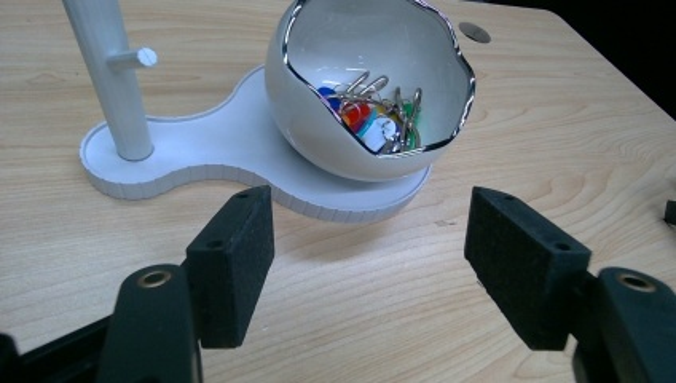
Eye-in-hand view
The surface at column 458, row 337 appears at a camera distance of 21.9 cm.
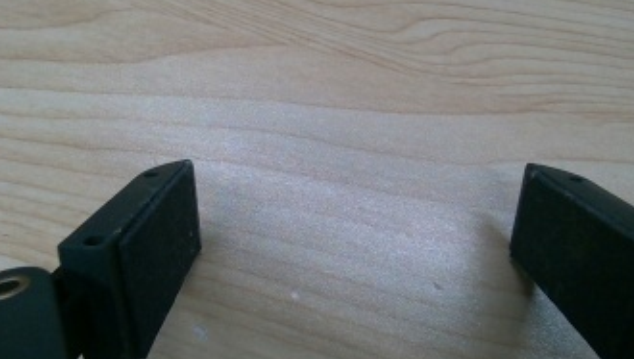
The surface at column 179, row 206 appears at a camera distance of 8.1 cm.
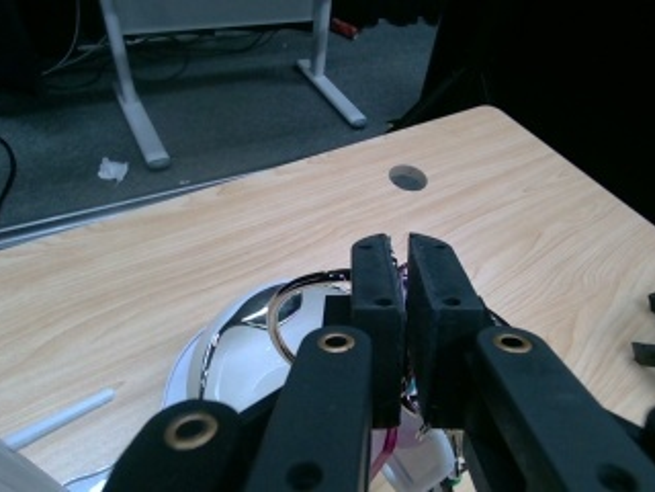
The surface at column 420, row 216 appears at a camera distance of 51.1 cm.
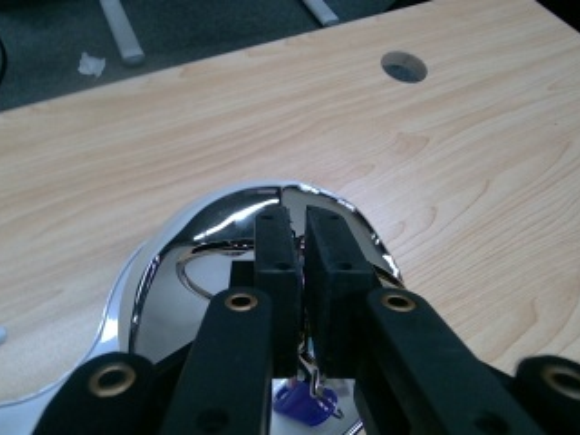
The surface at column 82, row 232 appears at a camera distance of 27.0 cm.
